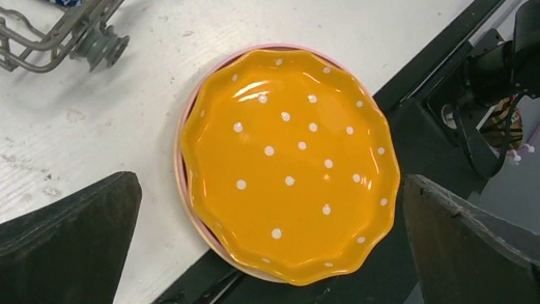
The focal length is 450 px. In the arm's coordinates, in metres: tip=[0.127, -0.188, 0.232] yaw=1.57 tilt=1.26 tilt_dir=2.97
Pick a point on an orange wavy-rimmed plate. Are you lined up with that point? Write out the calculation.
Orange wavy-rimmed plate: at (286, 140)
Going straight down, the gripper lands at: (137, 237)
Error right in the picture ~ 0.108 m
Error up in the picture ~ 0.085 m
Picture right, in the arm's axes = (cos(yaw), sin(yaw)) = (cos(1.57), sin(1.57)) = (0.001, 1.000)
Picture up, in the arm's axes = (-sin(yaw), cos(yaw)) = (-1.000, 0.001)
Move = error right * picture right + error up * picture up = 0.108 * (0.001, 1.000) + 0.085 * (-1.000, 0.001) = (-0.085, 0.108) m
New position = tip + move = (0.127, -0.188) + (-0.085, 0.108) = (0.042, -0.080) m
Length of the move = sqrt((-0.085)**2 + 0.108**2) = 0.137 m
Lined up (within 0.02 m)? 0.137 >= 0.02, so no
